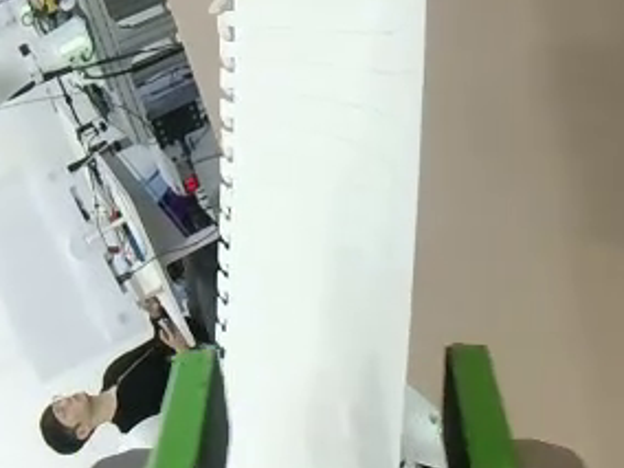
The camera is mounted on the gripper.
Q1. At what distance from the camera does pixel x=29, y=464 appear (cm)?
A1. 268 cm

Q2. How far from the camera would you say pixel x=157, y=45 is (cm)?
A2. 219 cm

Q3. Could you estimate how far pixel x=135, y=185 is from the camera (cm)?
A3. 238 cm

Q4. Please tell me the depth of pixel x=354, y=40 as seen from the camera. [cm]
A4. 17 cm

Q5. Which one is farther, camera-wise: pixel x=154, y=174 or pixel x=139, y=58?
A5. pixel x=154, y=174

Q6. What's the range from the camera to pixel x=60, y=152 (cm)?
A6. 259 cm

